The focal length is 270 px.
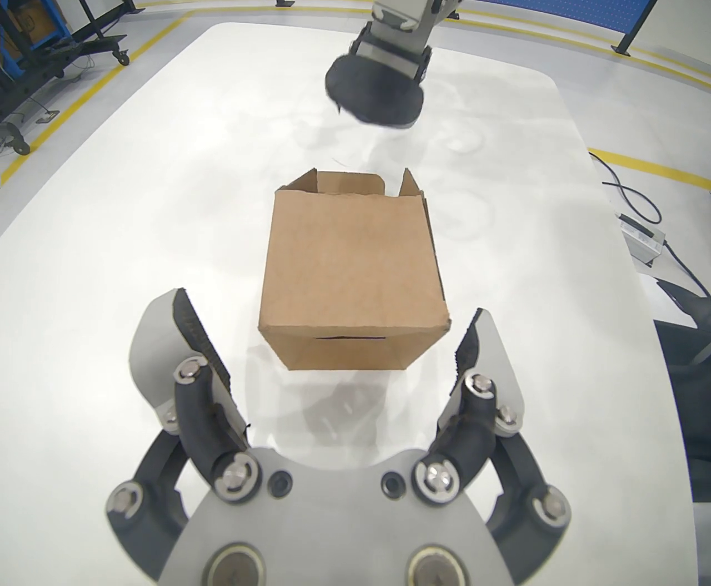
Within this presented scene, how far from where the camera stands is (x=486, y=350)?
0.095 m

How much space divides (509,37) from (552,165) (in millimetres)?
2789

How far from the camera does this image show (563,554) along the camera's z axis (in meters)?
0.132

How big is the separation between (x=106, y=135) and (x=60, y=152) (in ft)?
5.277

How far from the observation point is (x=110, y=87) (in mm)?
1523

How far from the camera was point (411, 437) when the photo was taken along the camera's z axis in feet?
0.528

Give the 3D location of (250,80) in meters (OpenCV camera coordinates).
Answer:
(-0.122, -0.297, 0.348)

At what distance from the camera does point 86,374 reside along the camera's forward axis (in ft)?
0.550

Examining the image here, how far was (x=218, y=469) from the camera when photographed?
0.198 ft

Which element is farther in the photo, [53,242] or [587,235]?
[587,235]

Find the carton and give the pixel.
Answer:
[355, 267]

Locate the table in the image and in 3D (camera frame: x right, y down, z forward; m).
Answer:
[168, 165], at (-0.176, -0.136, 0.265)

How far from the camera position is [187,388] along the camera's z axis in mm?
71

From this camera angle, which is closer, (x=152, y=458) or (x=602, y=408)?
(x=152, y=458)

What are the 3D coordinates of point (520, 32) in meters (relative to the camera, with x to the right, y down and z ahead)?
(1.525, -2.236, 2.015)

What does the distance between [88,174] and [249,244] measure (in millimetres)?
203

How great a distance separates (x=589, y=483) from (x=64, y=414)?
333 millimetres

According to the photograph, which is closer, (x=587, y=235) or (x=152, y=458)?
(x=152, y=458)

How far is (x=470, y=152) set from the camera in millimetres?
298
